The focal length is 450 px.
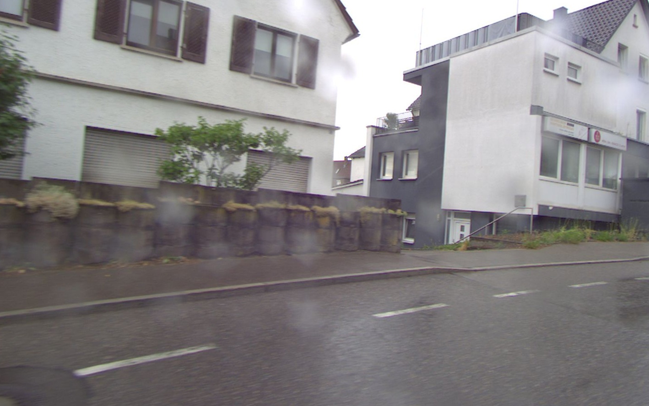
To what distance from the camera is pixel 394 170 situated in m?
21.9

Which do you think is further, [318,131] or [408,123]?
[408,123]

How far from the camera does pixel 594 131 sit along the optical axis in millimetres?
17311

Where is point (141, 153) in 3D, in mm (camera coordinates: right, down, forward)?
(-4098, -1068, 9950)

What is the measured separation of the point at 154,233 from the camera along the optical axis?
6922mm

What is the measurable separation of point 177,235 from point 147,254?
0.51 metres

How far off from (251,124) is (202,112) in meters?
1.22

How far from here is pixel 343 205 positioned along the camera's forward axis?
8.94 meters

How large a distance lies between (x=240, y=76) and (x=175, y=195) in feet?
15.7

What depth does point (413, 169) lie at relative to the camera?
21.2 metres

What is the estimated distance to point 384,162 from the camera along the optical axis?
947 inches

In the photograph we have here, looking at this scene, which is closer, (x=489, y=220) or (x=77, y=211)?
(x=77, y=211)

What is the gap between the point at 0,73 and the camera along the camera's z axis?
6358 millimetres

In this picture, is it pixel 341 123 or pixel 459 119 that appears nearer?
pixel 341 123

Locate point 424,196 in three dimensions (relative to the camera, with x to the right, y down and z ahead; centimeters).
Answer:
(439, -28, 2011)

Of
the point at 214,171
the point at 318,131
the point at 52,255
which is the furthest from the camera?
the point at 318,131

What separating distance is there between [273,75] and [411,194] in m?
11.1

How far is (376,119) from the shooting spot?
23.6m

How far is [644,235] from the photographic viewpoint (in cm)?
1457

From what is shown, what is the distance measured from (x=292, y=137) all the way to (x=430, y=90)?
1064 centimetres

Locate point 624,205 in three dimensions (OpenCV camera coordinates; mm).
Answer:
(11676, 56, 17878)

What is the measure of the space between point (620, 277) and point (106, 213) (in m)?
8.12

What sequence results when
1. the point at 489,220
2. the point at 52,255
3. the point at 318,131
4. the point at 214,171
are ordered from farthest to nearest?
the point at 489,220
the point at 318,131
the point at 214,171
the point at 52,255
